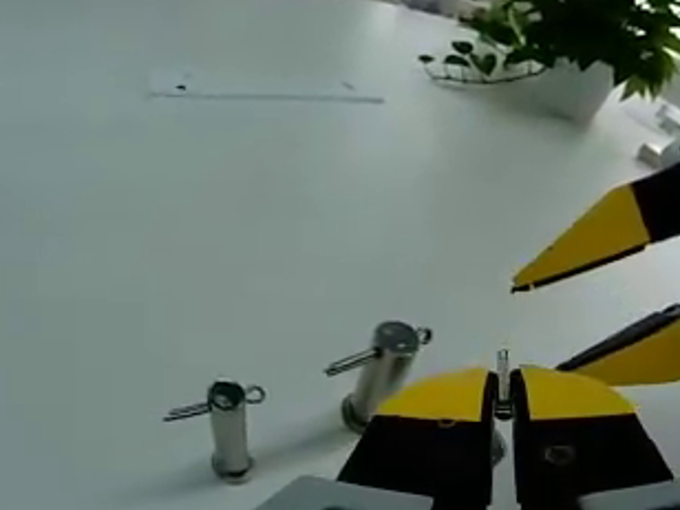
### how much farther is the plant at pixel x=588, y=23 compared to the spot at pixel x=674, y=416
By about 0.375 meters.

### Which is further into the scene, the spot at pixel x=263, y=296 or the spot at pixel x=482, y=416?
It would be the spot at pixel x=263, y=296.

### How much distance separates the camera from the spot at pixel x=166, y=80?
Close to 0.447 meters.

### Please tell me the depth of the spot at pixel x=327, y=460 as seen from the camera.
Close to 0.208 meters.

